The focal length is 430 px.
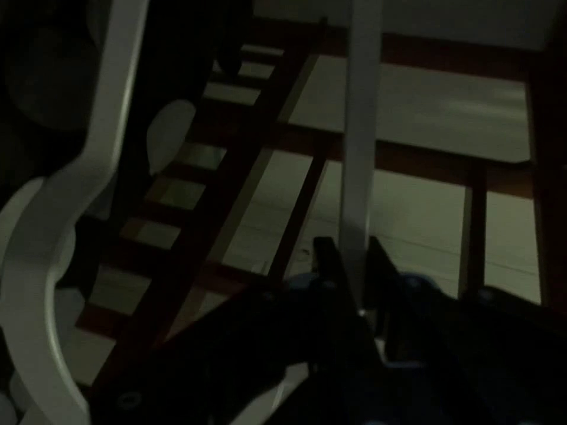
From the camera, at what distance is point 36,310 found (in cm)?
15.0

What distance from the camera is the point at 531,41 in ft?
3.320

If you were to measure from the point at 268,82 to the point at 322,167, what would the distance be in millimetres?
262

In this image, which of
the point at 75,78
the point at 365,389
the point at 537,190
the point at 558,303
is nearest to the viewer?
the point at 365,389

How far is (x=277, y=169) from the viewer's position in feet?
3.041

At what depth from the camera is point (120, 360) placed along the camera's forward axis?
544 mm

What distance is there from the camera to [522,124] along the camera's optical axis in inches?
44.03

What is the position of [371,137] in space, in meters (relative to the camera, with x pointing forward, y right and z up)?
(0.155, 0.031, 0.027)

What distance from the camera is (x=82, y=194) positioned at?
0.491 ft

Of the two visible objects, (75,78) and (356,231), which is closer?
(356,231)

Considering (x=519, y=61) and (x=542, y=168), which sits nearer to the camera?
(x=542, y=168)

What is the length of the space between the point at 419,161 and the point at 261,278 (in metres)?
0.411

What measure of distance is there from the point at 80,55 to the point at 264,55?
68.6cm

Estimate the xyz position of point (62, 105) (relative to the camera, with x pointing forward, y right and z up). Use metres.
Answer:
(0.407, -0.212, 0.103)

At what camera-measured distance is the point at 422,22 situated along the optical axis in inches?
41.29

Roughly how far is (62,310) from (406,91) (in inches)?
38.08

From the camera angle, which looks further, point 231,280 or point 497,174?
point 497,174

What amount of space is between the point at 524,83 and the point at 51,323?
3.555ft

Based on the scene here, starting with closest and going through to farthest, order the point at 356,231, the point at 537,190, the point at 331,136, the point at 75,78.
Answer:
the point at 356,231, the point at 75,78, the point at 537,190, the point at 331,136

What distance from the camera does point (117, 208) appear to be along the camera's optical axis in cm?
51.2

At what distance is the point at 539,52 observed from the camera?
1020 mm

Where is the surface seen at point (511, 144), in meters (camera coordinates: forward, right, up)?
(1.166, 0.596, 0.177)

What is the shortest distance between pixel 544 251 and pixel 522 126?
0.561m
